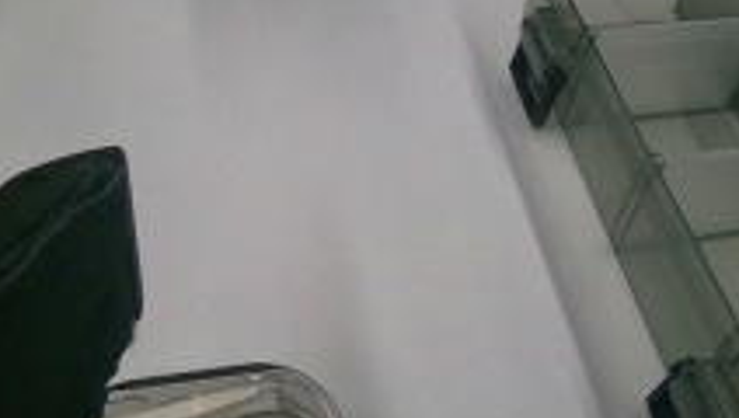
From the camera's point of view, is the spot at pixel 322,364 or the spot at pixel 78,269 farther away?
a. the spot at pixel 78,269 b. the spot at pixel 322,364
b
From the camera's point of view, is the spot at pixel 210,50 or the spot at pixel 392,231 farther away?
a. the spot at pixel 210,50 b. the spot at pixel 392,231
a
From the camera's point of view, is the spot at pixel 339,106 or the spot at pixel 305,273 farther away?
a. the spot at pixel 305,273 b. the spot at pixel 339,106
b
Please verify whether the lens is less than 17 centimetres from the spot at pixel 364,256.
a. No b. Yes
a
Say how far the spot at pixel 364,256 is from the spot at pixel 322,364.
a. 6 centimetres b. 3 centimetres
b
